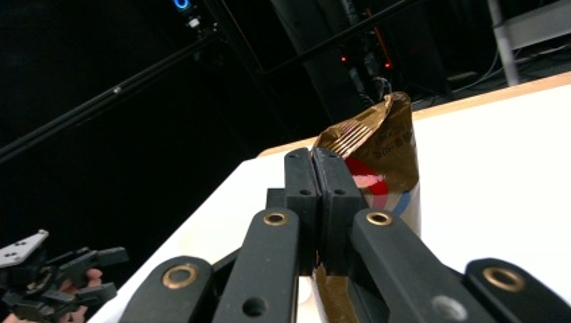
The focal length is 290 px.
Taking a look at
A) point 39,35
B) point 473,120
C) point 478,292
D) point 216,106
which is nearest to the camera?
point 478,292

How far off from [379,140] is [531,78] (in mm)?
1921

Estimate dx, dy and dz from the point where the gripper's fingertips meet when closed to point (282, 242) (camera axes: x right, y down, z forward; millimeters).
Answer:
(-9, 11, -49)

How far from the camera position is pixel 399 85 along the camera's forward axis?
2007mm

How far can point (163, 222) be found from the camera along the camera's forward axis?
4.153 feet

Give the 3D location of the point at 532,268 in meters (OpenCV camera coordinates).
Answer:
(0.181, 0.079, 0.213)

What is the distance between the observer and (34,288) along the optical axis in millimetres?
374

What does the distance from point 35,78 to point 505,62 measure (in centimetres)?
198.3

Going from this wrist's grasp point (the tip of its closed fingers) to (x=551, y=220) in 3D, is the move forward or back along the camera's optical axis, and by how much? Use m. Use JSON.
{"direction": "forward", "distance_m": 0.121}

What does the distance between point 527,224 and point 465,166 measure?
105mm

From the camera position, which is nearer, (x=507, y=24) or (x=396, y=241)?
(x=396, y=241)

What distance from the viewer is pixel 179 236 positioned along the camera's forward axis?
2.078ft

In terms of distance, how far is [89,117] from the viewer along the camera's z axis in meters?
1.107

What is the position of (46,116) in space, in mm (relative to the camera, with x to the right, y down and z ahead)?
(-856, -161, 1042)

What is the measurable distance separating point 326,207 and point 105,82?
136.2 centimetres

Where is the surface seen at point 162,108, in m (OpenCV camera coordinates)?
(-0.553, -0.239, 1.317)

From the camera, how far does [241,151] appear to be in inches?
62.27

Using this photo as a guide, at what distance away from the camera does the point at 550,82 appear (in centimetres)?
39.2

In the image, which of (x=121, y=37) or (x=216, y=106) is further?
(x=216, y=106)

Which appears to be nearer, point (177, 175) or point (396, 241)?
point (396, 241)

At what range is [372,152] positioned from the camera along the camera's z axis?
0.132 meters

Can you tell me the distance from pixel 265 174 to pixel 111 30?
106.2 centimetres

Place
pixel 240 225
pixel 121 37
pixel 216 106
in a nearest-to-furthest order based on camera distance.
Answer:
pixel 240 225
pixel 121 37
pixel 216 106

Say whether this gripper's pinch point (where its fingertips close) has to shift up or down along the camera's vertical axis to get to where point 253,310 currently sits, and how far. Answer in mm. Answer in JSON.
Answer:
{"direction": "down", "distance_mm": 19}

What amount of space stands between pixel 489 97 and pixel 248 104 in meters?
1.326

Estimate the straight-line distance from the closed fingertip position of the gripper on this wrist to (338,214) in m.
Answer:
0.033

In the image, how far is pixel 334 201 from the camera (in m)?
0.079
